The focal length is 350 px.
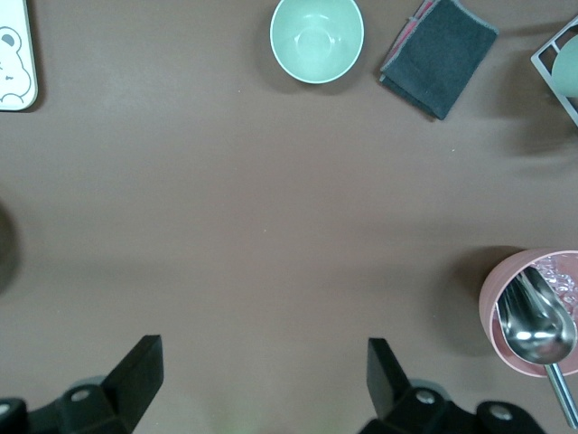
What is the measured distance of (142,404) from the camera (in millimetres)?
130

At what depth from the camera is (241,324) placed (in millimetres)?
586

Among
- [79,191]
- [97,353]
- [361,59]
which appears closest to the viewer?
[361,59]

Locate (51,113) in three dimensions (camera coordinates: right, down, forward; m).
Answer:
(-0.353, -0.154, 0.508)

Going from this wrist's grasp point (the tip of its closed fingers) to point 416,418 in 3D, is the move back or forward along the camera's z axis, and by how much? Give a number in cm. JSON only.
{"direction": "back", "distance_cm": 6.9}

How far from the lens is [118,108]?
508 mm

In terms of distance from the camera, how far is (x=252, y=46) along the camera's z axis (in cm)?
49.2

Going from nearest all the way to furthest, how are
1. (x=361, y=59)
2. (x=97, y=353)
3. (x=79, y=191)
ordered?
(x=361, y=59) → (x=79, y=191) → (x=97, y=353)

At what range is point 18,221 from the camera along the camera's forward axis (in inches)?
21.39

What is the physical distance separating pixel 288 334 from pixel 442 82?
45.6cm

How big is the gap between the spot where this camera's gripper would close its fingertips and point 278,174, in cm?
39.0

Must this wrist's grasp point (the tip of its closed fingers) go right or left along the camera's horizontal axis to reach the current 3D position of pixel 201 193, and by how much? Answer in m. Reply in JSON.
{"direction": "left", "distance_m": 0.127}

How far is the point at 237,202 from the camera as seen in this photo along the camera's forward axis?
541 mm

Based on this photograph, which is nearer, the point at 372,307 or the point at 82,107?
the point at 82,107

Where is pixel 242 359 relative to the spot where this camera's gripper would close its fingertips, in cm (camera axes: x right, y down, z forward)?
(-7.3, 18.3, 43.7)

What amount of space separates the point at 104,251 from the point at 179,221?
0.436 ft

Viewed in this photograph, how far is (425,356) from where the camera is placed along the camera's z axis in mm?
604

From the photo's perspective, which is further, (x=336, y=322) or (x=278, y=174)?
(x=336, y=322)

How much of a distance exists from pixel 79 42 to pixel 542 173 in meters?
0.711

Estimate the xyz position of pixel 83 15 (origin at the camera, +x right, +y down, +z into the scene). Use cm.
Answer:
(-28.9, -28.1, 48.1)

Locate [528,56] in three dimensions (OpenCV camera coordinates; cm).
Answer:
(34.3, -23.4, 50.0)

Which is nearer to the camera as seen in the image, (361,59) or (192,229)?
(361,59)

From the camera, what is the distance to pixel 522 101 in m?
0.513

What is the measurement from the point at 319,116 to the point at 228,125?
0.443 ft

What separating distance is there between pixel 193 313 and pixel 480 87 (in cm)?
56.6

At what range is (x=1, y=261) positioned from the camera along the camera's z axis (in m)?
0.557

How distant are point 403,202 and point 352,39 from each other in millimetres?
247
